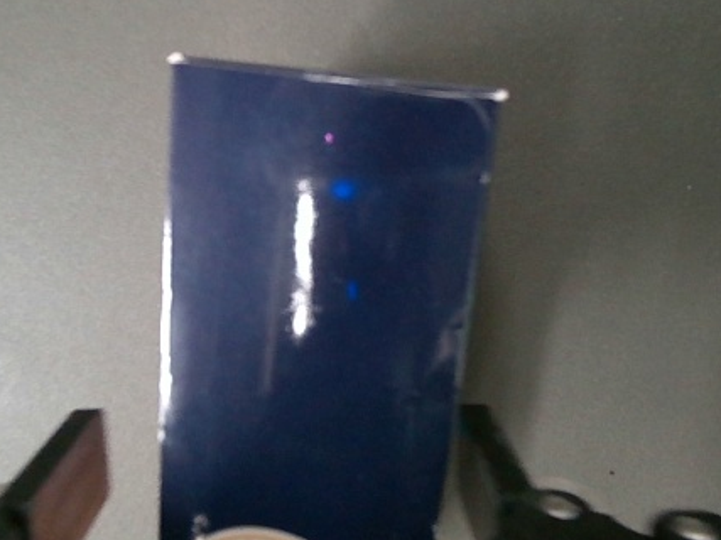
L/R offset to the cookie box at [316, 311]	right by 0.4 inches
